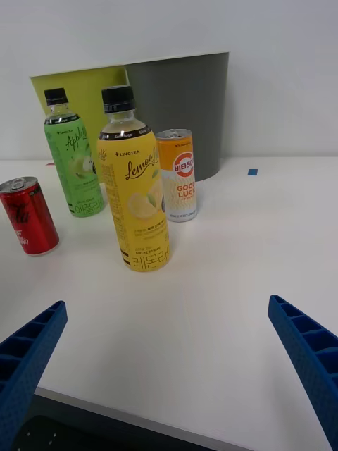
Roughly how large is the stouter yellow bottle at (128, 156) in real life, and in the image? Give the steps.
Physical size ≈ 20.6 cm
Edges: (117, 87), (147, 271)
Size in the image = √((147 − 117)² + (271 − 87)²) = 186 px
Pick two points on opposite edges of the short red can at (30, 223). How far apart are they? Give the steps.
Physical size ≈ 11.2 cm
Edges: (14, 179), (42, 253)
Size in the image = √((42 − 14)² + (253 − 179)²) = 79 px
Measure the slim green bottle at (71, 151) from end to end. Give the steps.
Physical size ≈ 20.8 cm
Edges: (51, 88), (91, 215)
Size in the image = √((91 − 51)² + (215 − 88)²) = 133 px
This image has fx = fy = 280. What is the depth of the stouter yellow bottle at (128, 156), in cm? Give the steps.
Depth = focal length × physical size ÷ size in the image = 280 × 20.6 ÷ 186 = 31.0 cm
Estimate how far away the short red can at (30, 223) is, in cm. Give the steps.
Depth = focal length × physical size ÷ size in the image = 280 × 11.2 ÷ 79 = 39.7 cm
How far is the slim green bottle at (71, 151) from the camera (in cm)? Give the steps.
Depth = focal length × physical size ÷ size in the image = 280 × 20.8 ÷ 133 = 43.8 cm
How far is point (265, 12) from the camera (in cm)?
52.3
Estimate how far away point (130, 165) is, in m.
0.274
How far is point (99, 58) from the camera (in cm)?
65.0
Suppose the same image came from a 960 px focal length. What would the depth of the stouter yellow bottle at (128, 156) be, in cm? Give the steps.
Depth = focal length × physical size ÷ size in the image = 960 × 20.6 ÷ 186 = 106.3 cm
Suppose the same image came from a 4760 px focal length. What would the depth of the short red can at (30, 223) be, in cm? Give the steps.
Depth = focal length × physical size ÷ size in the image = 4760 × 11.2 ÷ 79 = 674.8 cm
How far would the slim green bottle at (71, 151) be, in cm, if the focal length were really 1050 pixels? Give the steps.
Depth = focal length × physical size ÷ size in the image = 1050 × 20.8 ÷ 133 = 164.2 cm
